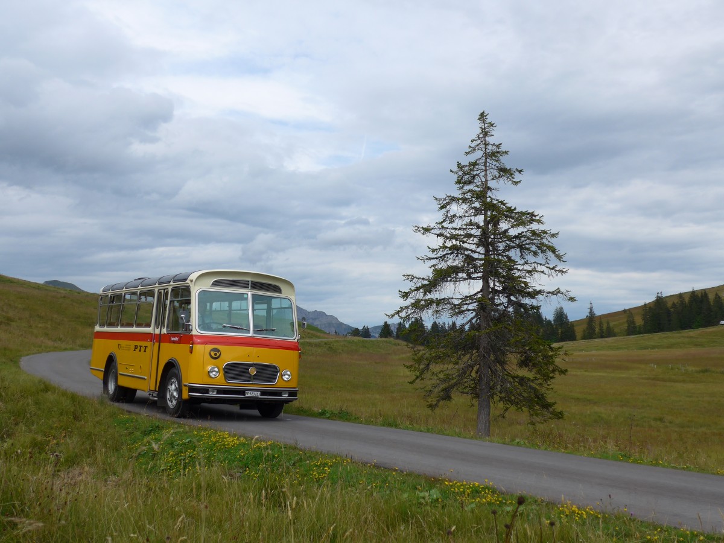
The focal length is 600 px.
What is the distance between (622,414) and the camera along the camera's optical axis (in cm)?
3244

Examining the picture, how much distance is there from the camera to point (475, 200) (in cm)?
2131

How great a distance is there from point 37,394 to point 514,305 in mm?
14878

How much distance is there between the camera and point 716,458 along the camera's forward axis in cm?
1588

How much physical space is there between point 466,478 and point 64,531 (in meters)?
5.14

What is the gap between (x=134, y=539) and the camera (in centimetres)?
426

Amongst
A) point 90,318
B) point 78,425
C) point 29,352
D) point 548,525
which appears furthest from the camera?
point 90,318

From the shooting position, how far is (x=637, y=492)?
25.1ft

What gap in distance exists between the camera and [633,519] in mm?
5852

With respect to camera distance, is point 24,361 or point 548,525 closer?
point 548,525

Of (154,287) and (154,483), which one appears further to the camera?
(154,287)

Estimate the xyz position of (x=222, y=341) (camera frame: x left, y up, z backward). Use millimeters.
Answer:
(3121, -1557, -13367)

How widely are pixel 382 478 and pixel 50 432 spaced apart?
25.0 ft

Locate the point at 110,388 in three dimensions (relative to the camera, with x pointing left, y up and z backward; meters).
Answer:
(7.55, -3.51, -17.97)

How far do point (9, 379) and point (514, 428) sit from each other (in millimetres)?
18411

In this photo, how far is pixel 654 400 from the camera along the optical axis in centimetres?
3891

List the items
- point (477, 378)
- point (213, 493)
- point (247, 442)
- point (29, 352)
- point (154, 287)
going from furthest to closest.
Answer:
point (29, 352)
point (477, 378)
point (154, 287)
point (247, 442)
point (213, 493)

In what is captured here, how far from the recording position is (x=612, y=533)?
5.32 m

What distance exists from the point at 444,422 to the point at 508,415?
9791 millimetres

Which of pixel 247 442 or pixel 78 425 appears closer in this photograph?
pixel 247 442

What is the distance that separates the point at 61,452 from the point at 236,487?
5344mm

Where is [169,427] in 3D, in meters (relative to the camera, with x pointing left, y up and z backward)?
(3.79, -3.06, -11.75)

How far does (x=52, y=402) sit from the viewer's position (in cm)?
1386
